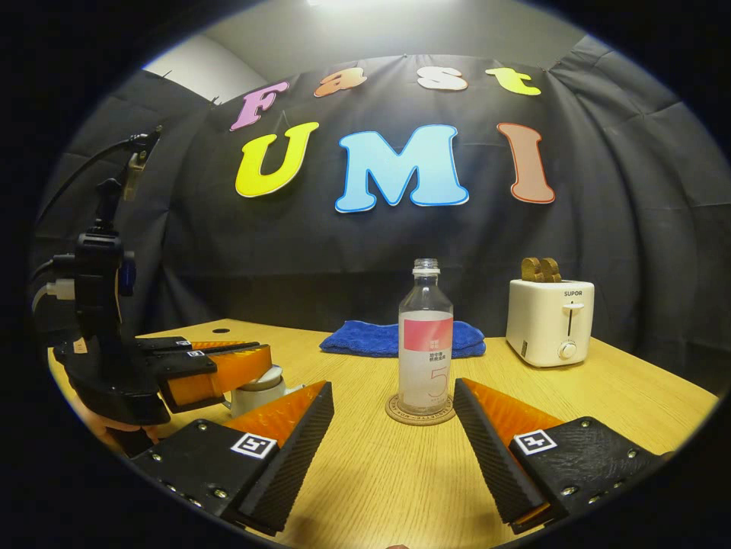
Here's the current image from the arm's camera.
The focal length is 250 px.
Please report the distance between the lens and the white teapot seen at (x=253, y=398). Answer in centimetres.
about 19.4 cm

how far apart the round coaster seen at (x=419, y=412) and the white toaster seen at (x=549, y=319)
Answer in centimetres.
about 26.1 cm

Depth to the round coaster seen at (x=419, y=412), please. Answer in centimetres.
about 23.7 cm

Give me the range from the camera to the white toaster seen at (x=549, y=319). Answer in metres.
about 0.300 m

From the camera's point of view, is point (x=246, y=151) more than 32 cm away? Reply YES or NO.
YES

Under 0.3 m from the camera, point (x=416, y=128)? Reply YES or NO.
NO

